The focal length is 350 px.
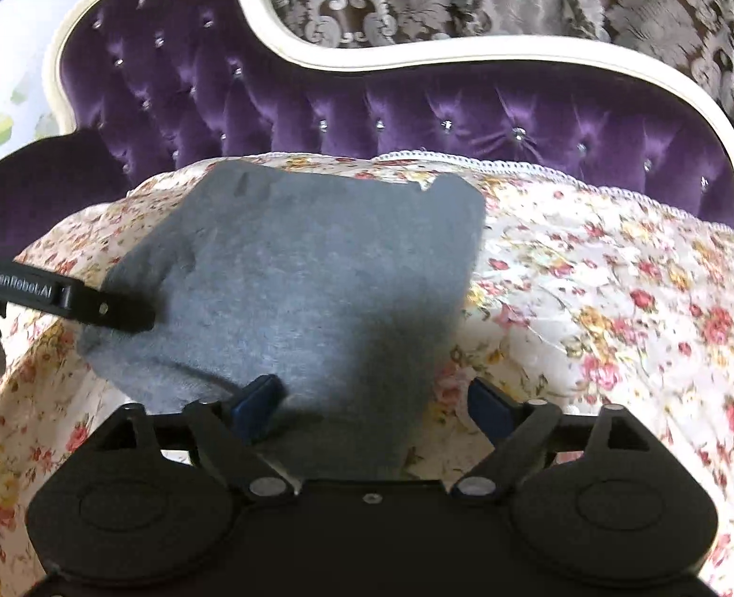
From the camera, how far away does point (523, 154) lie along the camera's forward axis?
1.262ft

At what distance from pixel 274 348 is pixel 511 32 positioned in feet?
1.591

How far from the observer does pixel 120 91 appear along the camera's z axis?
449 mm

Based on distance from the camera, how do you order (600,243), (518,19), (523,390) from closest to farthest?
(523,390) → (600,243) → (518,19)

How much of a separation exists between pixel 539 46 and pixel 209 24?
0.523m

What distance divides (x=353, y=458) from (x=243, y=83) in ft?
1.916

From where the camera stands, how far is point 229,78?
0.476 meters

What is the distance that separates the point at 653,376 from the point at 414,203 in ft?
0.564

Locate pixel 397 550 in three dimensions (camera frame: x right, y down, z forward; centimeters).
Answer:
(0.4, 3.7, 4.3)

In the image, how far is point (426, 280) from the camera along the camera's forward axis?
15.9cm

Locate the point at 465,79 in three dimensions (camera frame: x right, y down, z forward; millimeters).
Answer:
(125, -281, 379)

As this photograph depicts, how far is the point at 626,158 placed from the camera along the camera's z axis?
327 millimetres

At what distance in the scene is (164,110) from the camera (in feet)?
1.625

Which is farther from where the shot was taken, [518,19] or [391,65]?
[391,65]

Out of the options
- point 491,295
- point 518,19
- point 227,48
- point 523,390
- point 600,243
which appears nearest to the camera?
point 523,390

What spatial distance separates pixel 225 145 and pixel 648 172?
0.643m

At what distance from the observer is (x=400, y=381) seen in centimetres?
13.1

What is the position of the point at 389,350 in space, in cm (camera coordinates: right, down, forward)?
(0.9, 2.0, 13.7)

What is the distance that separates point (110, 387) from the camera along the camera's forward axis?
167 mm

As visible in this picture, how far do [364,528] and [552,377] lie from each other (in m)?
0.139

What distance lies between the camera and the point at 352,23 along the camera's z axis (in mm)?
433

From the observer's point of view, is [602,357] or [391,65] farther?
[391,65]

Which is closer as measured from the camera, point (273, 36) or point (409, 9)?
point (409, 9)
